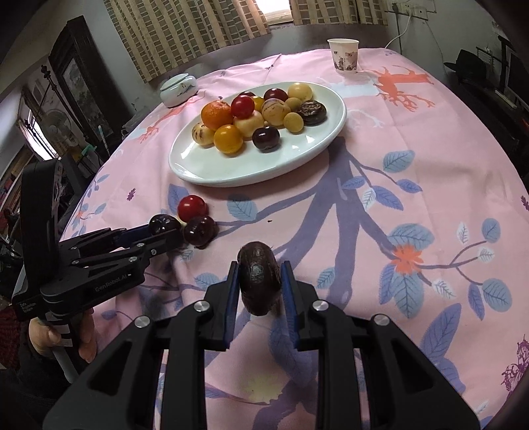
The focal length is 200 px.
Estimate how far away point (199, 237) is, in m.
0.18
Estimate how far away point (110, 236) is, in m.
0.17
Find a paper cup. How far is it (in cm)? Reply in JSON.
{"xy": [344, 50], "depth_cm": 29.9}
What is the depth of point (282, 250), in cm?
16.8
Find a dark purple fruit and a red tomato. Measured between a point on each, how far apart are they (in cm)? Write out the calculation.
Dark purple fruit: at (201, 229), depth ~ 18.3 cm
Red tomato: at (243, 106), depth ~ 23.6 cm
Offset in the image plane ~ 15.7 cm
Depth offset = 23.6 - 18.3 = 5.3 cm
Total distance = sqrt(offset in the image plane**2 + depth offset**2) = sqrt(15.7**2 + 5.3**2) = 16.6 cm
